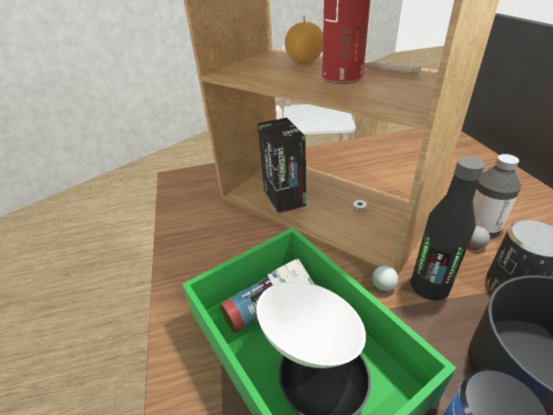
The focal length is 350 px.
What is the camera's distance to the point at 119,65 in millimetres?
2485

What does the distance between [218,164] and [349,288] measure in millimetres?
390

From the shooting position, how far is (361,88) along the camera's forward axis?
1.726 feet

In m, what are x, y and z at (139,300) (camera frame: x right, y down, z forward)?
(-0.689, 0.467, 1.731)

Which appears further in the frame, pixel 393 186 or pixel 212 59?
pixel 393 186

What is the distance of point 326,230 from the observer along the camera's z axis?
673 millimetres

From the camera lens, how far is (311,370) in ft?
1.503

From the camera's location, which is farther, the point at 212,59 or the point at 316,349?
the point at 212,59

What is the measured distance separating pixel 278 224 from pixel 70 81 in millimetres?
2301

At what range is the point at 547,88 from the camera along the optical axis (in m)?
0.771

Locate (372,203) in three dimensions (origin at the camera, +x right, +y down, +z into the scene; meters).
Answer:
(0.202, -0.007, 0.730)

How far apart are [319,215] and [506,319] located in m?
0.352

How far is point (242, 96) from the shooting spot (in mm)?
720

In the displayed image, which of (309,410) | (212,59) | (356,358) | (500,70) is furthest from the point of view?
(500,70)

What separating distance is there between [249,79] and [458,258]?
0.431 meters

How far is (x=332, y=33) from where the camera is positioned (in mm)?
504

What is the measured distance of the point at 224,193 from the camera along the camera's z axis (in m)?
0.779

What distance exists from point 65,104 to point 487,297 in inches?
105.12

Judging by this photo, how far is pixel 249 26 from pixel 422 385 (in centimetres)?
66.4

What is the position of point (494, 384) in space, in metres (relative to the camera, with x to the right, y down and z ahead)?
(0.209, 0.170, 0.334)

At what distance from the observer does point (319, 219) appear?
0.702m

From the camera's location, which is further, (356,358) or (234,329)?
(234,329)

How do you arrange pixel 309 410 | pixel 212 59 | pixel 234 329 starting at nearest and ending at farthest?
1. pixel 309 410
2. pixel 234 329
3. pixel 212 59
